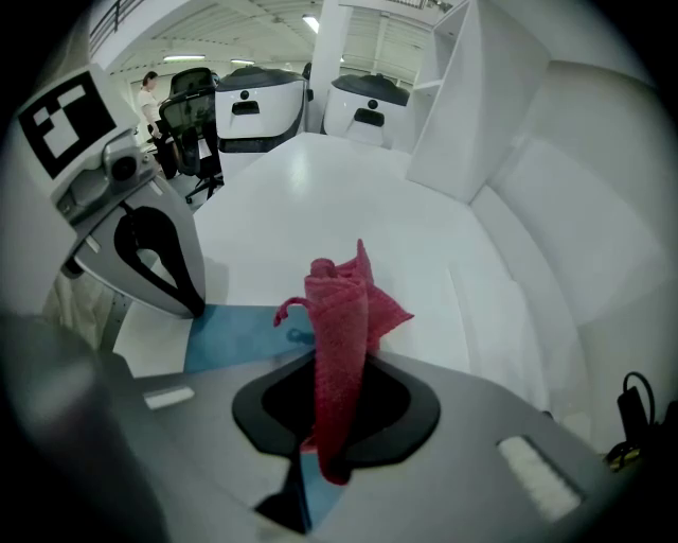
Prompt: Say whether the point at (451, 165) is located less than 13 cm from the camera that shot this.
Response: no

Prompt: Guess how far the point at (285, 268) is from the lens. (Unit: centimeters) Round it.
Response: about 16 cm

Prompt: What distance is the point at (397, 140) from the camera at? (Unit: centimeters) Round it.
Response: about 49 cm

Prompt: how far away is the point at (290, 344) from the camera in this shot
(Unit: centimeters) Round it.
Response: about 12 cm

